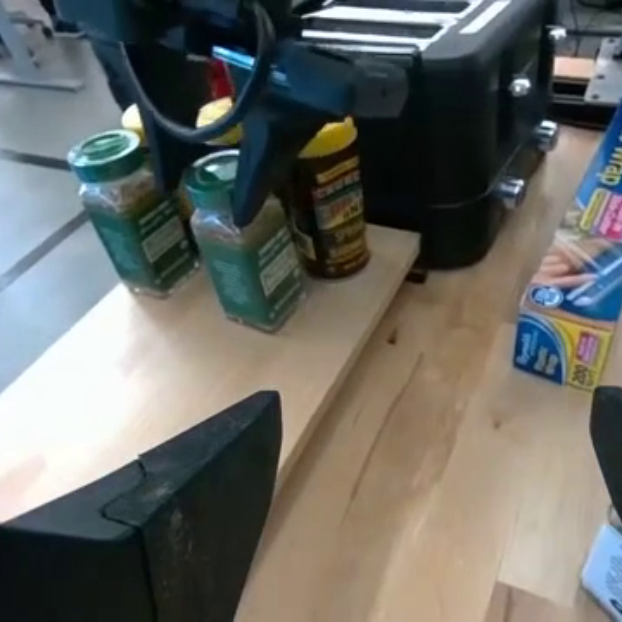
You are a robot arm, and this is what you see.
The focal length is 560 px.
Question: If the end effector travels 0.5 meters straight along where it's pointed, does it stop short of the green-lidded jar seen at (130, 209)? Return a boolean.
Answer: false

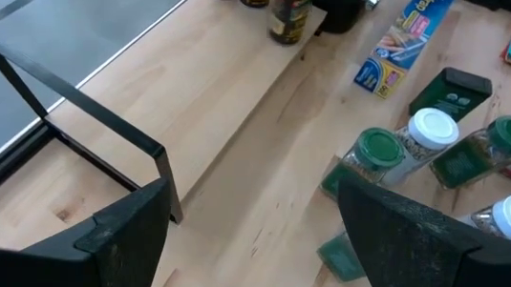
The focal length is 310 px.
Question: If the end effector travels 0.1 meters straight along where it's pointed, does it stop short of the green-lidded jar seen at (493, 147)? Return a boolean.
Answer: true

